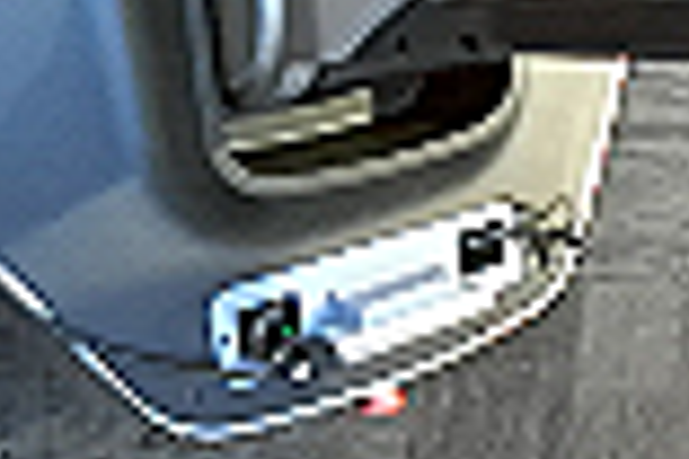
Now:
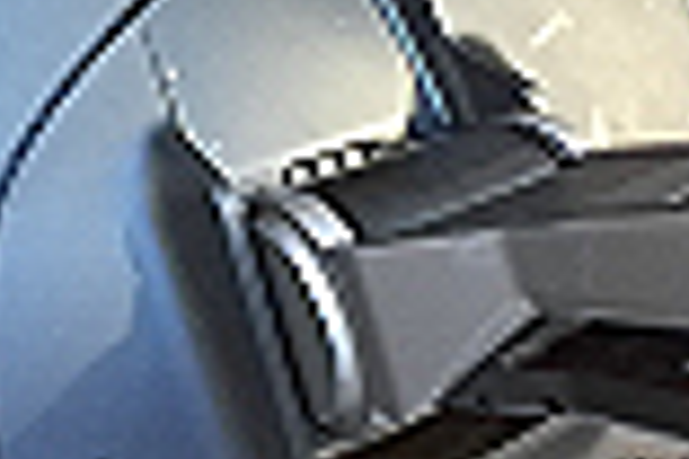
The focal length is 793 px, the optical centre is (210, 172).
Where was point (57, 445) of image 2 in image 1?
out of view
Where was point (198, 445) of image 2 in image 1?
[107, 98]
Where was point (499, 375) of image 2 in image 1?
[426, 12]
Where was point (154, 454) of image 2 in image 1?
[62, 98]
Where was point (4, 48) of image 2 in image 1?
out of view
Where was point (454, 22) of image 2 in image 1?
out of view
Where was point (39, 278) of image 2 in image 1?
out of view
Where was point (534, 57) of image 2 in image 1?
out of view
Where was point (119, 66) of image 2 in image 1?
out of view
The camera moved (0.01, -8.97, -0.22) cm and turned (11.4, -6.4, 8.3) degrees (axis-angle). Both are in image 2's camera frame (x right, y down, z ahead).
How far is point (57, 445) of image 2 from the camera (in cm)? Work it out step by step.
In image 1: out of view, so can't triangulate
Estimated depth: about 37.5 cm
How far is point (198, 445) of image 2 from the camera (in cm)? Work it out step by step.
In image 1: (107, 98)
Lens distortion: small
With the camera's turn undone = (107, 98) rotated by (-11.4, 6.4, -8.3) degrees = (198, 265)
Shift in y = 265 - 445 = -180 px
Pixels from centre = 265 - 172 = 93 px
Depth = (focal length * move down - pixels from centre * move ahead) / shift = (793 * (-8.97) - 93 * (-0.22)) / (-180) = (-7113.21 - (-20.46)) / (-180) = -7092.75 / (-180) = 39.4 cm
